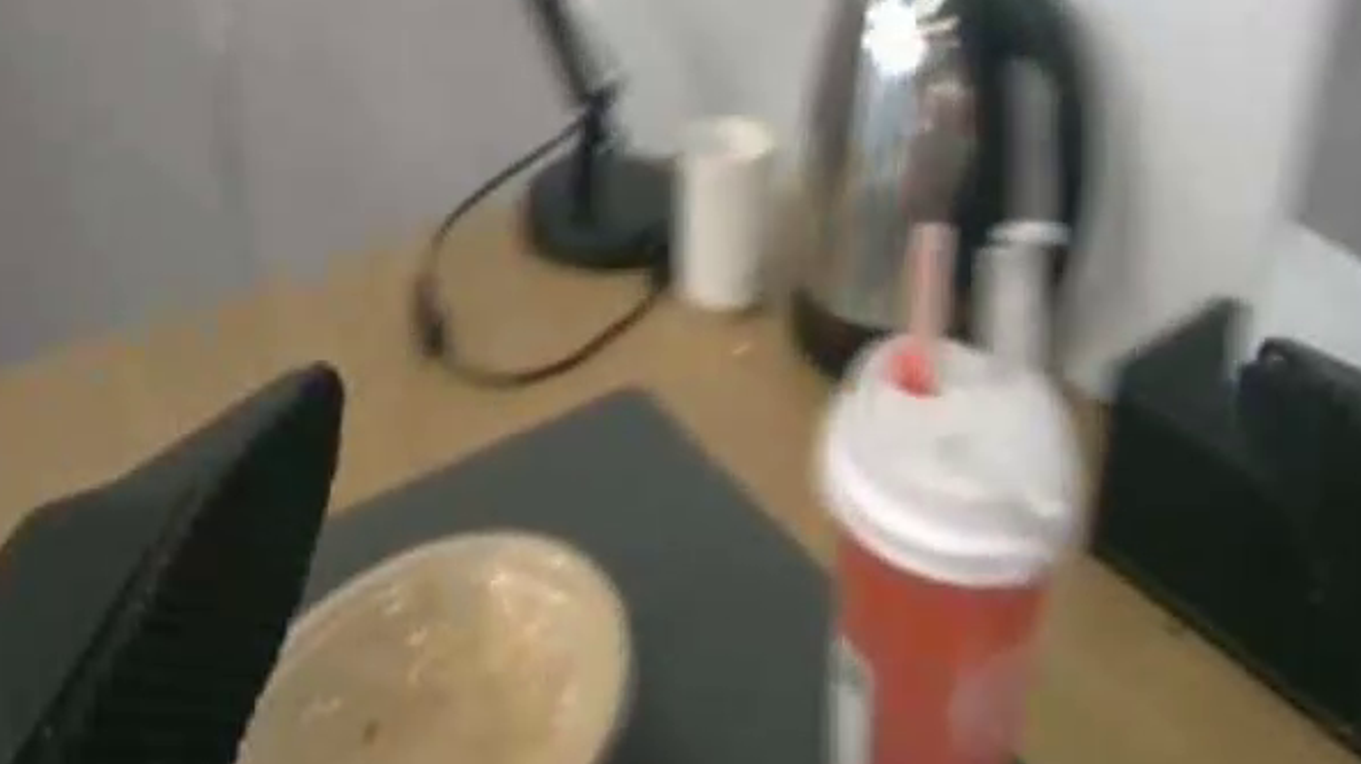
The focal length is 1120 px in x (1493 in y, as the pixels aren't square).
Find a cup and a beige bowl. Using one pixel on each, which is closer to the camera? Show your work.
Cup: at (721, 180), depth ≈ 81.1 cm
Beige bowl: at (439, 712), depth ≈ 50.6 cm
Depths: 50.6 < 81.1
Answer: beige bowl
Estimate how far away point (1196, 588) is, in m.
0.609
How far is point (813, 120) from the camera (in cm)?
77.7
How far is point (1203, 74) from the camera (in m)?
0.685
